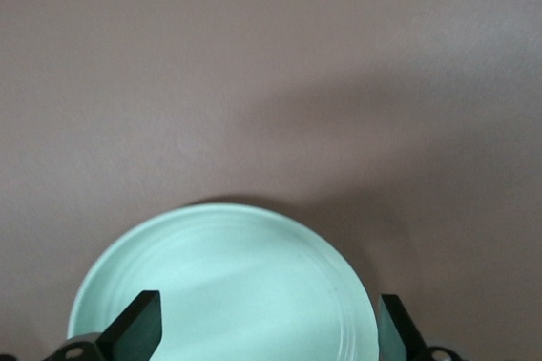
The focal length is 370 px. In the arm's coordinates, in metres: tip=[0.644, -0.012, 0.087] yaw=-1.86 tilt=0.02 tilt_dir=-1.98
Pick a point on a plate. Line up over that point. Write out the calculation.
Plate: at (234, 276)
Spot straight below the gripper: (275, 257)
Gap right in the image ~ -0.028 m
Gap up in the image ~ -0.014 m
Image right, in the arm's axes = (cos(yaw), sin(yaw)) = (cos(-1.86), sin(-1.86)) = (-0.285, -0.958)
Image up, in the arm's axes = (-sin(yaw), cos(yaw)) = (0.958, -0.285)
Move = gap right * image right + gap up * image up = -0.028 * (-0.285, -0.958) + (-0.014) * (0.958, -0.285) = (-0.005, 0.031) m
New position = tip + move = (0.644, -0.012) + (-0.005, 0.031) = (0.639, 0.019) m
Length of the move = sqrt((-0.005)**2 + 0.031**2) = 0.031 m
Lined up to begin with (within 0.02 m)? 0.031 >= 0.02, so no
